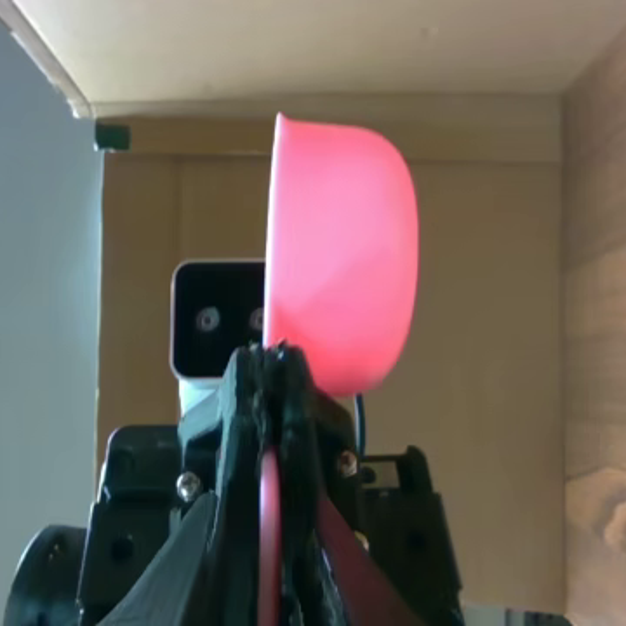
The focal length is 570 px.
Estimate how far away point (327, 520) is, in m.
0.080
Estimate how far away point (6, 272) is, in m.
2.160
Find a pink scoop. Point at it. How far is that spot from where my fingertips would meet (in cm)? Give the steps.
Where the fingertips would meet: pixel (264, 519), depth ≈ 9.5 cm
Pink scoop: pixel (343, 214), depth ≈ 12.4 cm
Ahead = object depth - fingertip depth = 12.4 - 9.5 = 2.9 cm
Right of the fingertips ≈ 1.7 cm
Down from the fingertips ≈ -5.6 cm
Straight-line distance = sqrt(ahead^2 + right^2 + down^2) = sqrt(2.9^2 + 1.7^2 + (-5.6)^2) = 6.5 cm
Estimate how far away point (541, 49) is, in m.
0.741
